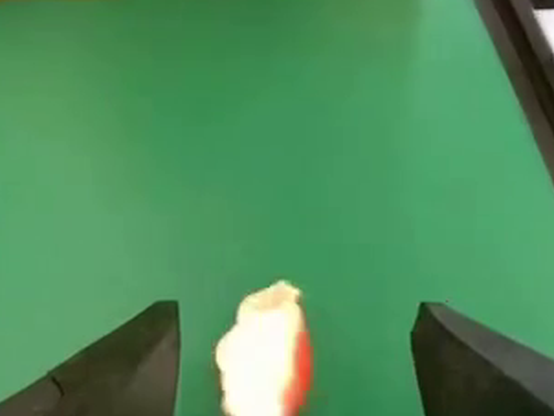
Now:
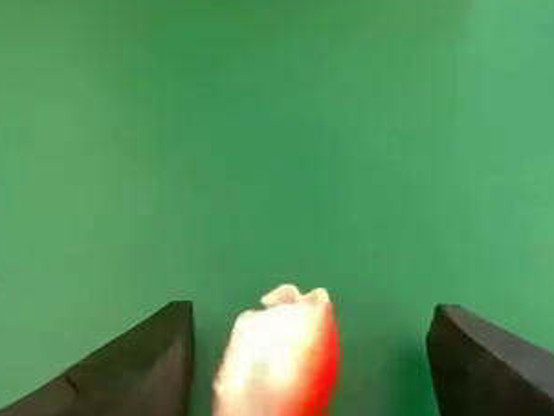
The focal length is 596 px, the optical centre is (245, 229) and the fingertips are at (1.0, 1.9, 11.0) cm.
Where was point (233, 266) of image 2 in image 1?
[215, 271]
